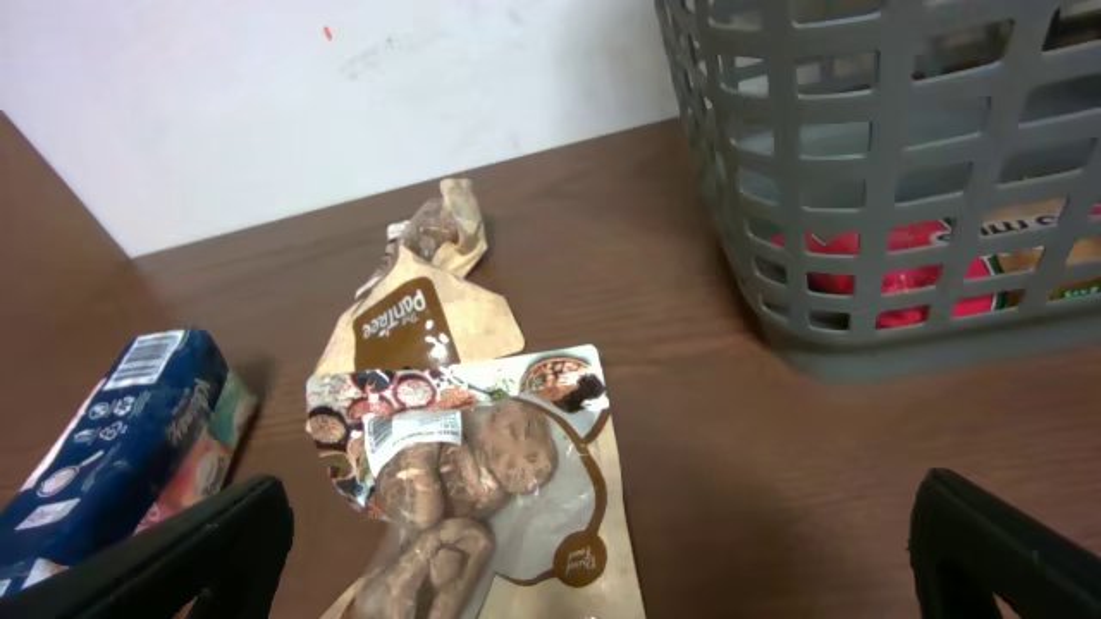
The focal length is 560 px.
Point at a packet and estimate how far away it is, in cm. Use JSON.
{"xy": [479, 465], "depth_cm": 25.8}
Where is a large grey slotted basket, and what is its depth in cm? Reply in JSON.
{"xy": [885, 114], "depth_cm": 17.2}
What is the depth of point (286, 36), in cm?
54.1
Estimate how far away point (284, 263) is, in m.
0.562
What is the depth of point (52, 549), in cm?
24.3
